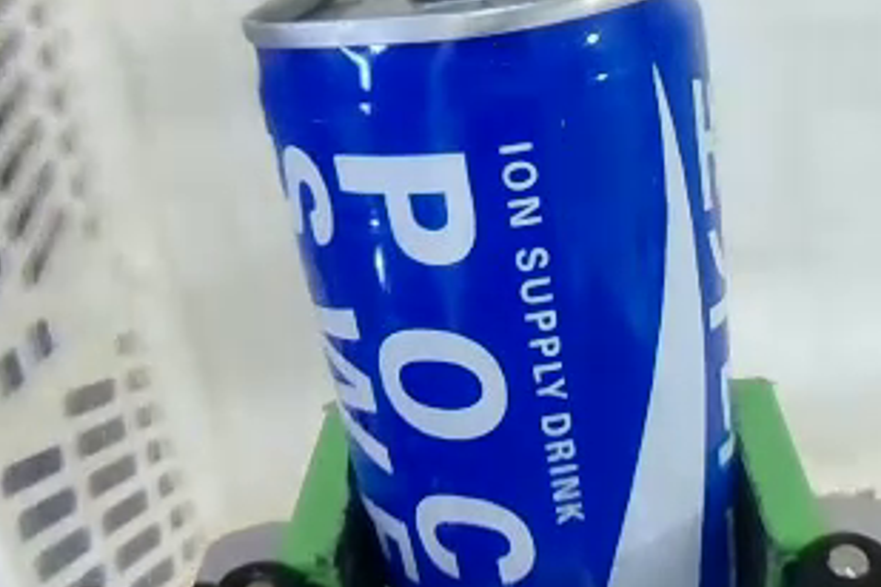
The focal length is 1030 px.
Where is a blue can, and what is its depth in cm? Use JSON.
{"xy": [483, 101], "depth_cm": 9.6}
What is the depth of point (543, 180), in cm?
9.9
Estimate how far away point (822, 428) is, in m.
0.335
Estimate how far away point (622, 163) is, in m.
0.101
